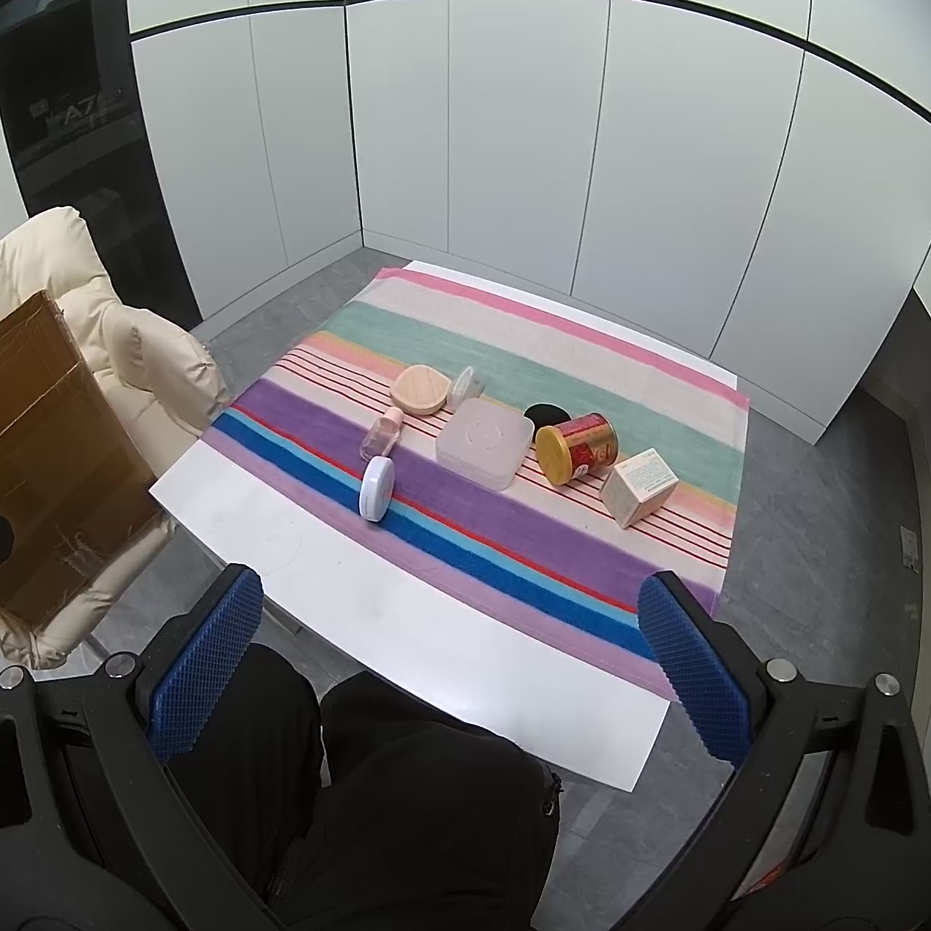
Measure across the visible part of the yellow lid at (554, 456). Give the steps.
Physical span ≈ 5.5 cm
Edges: (540, 428), (566, 481)
Span in pixels = √((566 - 540)² + (481 - 428)²) = 59 px
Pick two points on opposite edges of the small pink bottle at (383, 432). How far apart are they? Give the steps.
Physical span ≈ 6.3 cm
Edges: (369, 461), (397, 408)
Span in pixels = √((397 - 369)² + (461 - 408)²) = 60 px
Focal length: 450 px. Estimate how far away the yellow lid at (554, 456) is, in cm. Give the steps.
Distance from the camera = focal length × physical span / span in pixels = 450 × 5.5 / 59 = 41.9 cm
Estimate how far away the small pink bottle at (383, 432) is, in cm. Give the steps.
Distance from the camera = focal length × physical span / span in pixels = 450 × 6.3 / 60 = 47.2 cm
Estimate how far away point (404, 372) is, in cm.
50.8
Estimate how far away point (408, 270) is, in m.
0.694
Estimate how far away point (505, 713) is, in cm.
29.5
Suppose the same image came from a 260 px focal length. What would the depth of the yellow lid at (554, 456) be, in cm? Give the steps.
Distance from the camera = focal length × physical span / span in pixels = 260 × 5.5 / 59 = 24.2 cm
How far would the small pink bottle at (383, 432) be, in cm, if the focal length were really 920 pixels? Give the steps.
Distance from the camera = focal length × physical span / span in pixels = 920 × 6.3 / 60 = 96.6 cm
